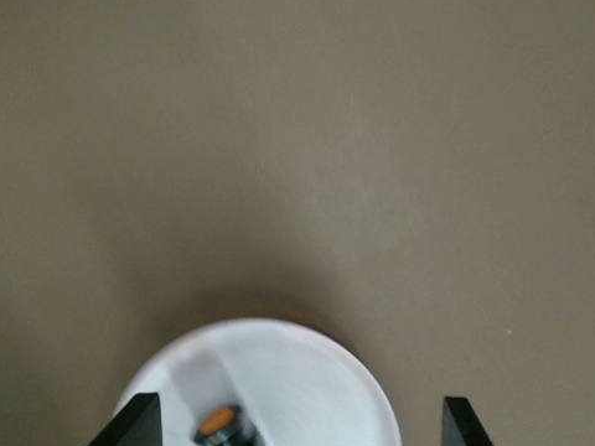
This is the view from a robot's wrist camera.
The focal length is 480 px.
(1) Is the gap between the camera and pixel (585, 294) smaller than 75 cm?
Solution: Yes.
(2) Tell me the distance between the camera and pixel (317, 323). (Unit: cm) A rough figure will do. Leave out the unit.
Solution: 32
(3) How far away does pixel (325, 238) sit from the point where this was shot (cm)? A rough figure will do. Leave out the unit.
Solution: 32
(4) I want to know how far pixel (455, 263) is from the camera. (Unit: cm) A rough figure will do. Leave out the unit.
Solution: 32
(5) How far into the scene is pixel (491, 383), counting from the camera (cm)? A rough figure will do. Leave out the unit.
Solution: 32
(6) Give me the depth of pixel (63, 390). (Unit: cm) A rough figure will do. Leave out the unit.
Solution: 32
(7) Quick check: how far is pixel (317, 323) from pixel (455, 190) (cm)? A rough figure will do. Leave out the unit.
Solution: 13
(8) What's the as-the-crow-flies distance from pixel (455, 263) to pixel (491, 383) (cm)? A rough figure will do. Leave out the unit.
Solution: 9
